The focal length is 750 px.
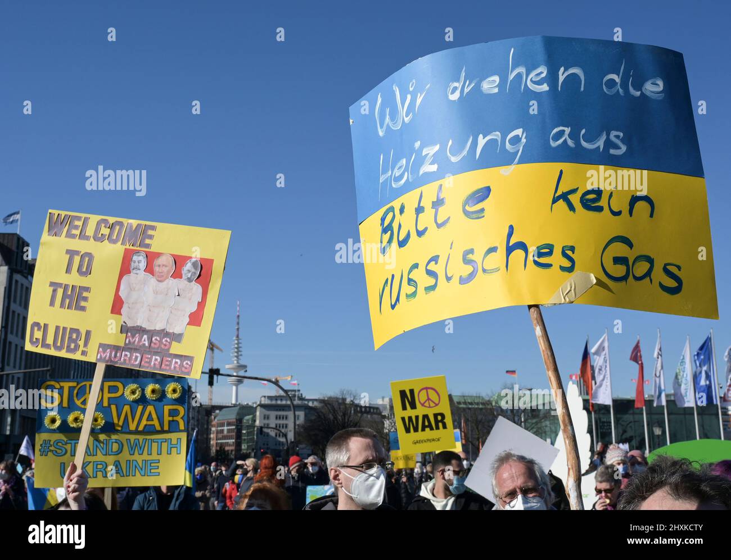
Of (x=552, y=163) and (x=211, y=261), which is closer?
(x=552, y=163)

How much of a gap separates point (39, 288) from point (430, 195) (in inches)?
132

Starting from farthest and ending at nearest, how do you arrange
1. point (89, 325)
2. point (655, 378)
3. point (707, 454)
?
point (655, 378)
point (707, 454)
point (89, 325)

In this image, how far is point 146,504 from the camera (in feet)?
30.3

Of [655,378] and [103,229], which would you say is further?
[655,378]

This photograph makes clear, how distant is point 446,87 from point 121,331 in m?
3.24

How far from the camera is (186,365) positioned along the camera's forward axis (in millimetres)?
5898

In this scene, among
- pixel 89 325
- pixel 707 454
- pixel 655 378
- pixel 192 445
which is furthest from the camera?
pixel 655 378

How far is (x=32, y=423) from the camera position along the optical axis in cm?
7525

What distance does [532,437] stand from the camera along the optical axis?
4.61m

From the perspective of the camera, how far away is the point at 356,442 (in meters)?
4.37

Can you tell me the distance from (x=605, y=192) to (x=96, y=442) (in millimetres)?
5912

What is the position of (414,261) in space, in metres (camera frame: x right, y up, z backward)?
(0.29, 0.11, -4.39)

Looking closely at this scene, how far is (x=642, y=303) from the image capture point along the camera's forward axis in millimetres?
4012

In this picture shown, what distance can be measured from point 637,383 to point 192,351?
37.9 meters

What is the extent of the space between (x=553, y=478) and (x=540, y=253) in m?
3.59

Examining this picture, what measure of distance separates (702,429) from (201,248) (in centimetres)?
7640

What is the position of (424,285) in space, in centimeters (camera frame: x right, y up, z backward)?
(34, -3, -430)

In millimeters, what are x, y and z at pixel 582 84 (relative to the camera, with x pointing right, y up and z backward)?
(1258, 1135, -4332)

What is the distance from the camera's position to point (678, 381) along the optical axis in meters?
37.2

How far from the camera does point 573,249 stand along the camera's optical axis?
4.04 m

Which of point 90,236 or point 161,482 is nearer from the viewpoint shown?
point 90,236

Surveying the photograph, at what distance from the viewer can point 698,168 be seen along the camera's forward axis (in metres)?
4.29
